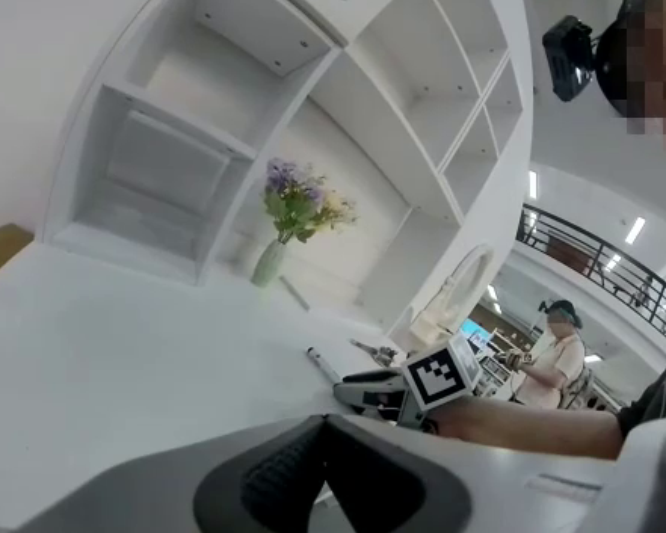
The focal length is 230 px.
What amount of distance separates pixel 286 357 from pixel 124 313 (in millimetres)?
242

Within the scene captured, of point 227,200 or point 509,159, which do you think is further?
point 509,159

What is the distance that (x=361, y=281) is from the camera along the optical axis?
3.274 ft

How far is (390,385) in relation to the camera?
10.42 inches

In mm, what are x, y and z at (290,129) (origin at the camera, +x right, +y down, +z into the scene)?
(-111, -377, 584)

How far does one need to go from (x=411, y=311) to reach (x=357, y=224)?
30.85 inches

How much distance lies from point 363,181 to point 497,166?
548mm

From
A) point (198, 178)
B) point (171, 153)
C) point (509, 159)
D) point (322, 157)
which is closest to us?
point (171, 153)

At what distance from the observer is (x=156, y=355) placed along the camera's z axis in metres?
0.193

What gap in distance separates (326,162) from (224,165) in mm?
300

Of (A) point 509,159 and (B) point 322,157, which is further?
(A) point 509,159

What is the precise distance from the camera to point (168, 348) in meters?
0.215

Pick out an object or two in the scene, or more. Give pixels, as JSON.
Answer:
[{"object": "person", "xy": [558, 352]}]

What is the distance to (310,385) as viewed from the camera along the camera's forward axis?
0.306 metres

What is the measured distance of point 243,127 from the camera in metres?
0.508

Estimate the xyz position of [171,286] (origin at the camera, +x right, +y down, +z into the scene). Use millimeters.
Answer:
(-271, 25, 334)

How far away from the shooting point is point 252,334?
0.349 metres

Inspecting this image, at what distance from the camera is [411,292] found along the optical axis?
33.59 inches
